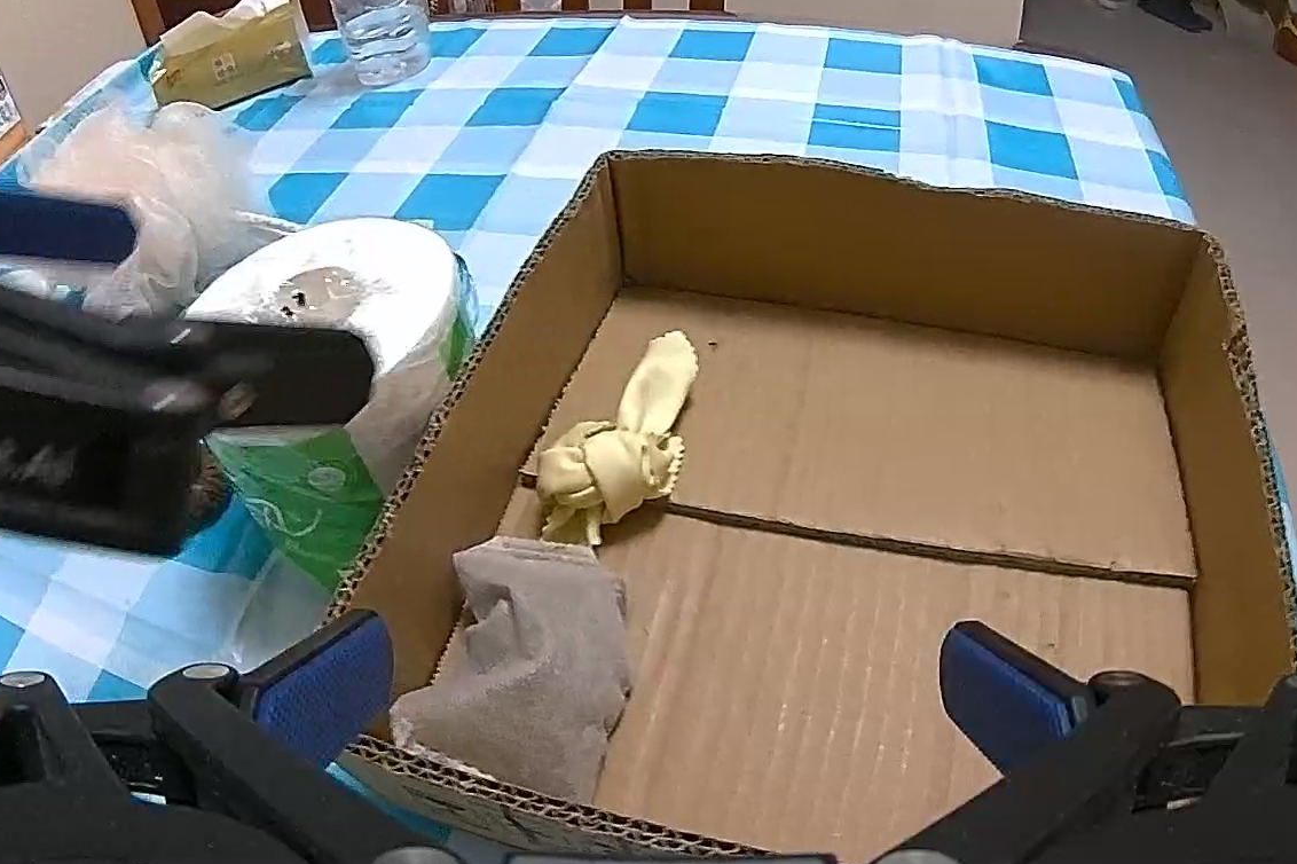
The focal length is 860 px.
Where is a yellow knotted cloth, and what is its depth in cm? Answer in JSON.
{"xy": [599, 470], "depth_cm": 27.5}
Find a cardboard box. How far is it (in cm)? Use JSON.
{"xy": [957, 402], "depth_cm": 32.3}
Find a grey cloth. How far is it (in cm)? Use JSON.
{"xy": [524, 698], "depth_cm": 22.5}
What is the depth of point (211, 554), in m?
0.314
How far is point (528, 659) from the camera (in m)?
0.233
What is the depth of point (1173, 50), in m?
2.360
